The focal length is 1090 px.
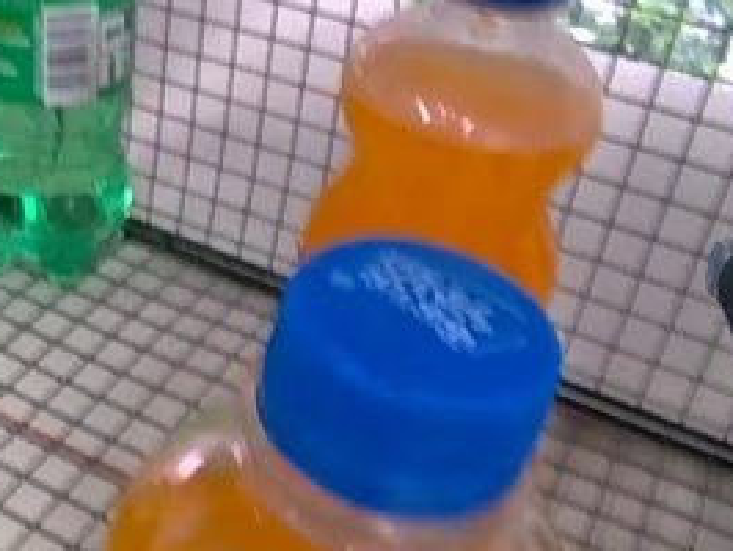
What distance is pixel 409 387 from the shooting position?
0.348 ft

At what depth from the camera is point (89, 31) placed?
32.3 cm

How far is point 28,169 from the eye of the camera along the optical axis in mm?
337

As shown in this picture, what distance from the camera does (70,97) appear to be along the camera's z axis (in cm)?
33.2

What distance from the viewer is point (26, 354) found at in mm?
340

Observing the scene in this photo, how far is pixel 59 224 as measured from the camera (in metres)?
0.360

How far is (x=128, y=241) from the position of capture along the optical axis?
0.399 metres

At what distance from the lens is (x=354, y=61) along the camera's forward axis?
0.799ft
